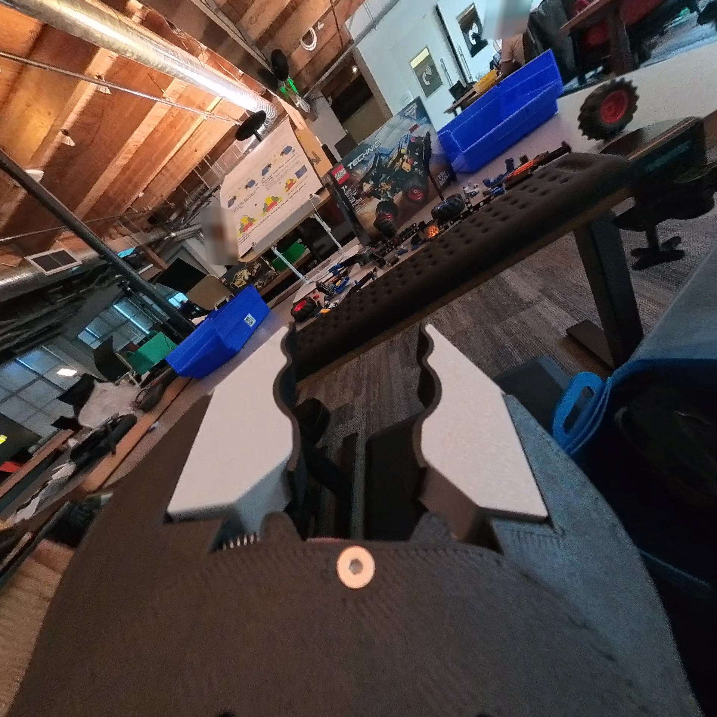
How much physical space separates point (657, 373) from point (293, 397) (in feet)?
2.330

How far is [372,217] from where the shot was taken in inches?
27.44

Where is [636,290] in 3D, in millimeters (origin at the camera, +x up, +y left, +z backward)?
(245, -1000, -1083)

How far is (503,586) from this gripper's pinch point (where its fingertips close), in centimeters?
11.9

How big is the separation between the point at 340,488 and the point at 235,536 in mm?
1186

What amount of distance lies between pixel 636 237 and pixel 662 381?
1.150m

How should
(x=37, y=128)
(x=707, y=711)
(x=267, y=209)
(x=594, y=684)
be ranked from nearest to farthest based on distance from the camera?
(x=594, y=684) < (x=707, y=711) < (x=267, y=209) < (x=37, y=128)

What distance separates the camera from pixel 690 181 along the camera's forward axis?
0.894 feet

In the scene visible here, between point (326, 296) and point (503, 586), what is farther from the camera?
point (326, 296)

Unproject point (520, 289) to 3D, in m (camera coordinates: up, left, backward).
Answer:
(0.347, -0.814, -1.508)

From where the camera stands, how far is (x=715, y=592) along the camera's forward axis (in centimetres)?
44.6

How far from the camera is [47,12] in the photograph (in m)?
1.820

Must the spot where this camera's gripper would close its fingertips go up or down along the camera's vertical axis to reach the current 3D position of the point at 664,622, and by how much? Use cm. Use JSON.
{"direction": "down", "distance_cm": 5.6}

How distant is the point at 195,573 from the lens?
49mm

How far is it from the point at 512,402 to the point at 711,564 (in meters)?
0.675

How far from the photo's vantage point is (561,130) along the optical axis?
1.677 ft

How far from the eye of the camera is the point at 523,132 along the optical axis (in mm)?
623

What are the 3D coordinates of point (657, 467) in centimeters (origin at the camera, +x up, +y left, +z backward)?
(-16.5, -45.2, -45.5)

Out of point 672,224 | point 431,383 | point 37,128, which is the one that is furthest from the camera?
point 37,128

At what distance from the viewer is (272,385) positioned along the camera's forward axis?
0.094 metres

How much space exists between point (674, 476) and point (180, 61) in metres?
4.698

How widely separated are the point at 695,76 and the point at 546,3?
3.772 meters

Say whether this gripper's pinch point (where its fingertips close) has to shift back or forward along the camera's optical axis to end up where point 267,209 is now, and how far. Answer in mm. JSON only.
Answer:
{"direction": "forward", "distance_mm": 631}

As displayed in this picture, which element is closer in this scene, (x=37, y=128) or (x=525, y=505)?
(x=525, y=505)

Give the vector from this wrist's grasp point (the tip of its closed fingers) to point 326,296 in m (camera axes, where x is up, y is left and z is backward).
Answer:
(0.114, 0.067, -0.477)

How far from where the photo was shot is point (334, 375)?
6.843ft

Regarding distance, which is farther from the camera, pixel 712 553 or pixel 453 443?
pixel 712 553
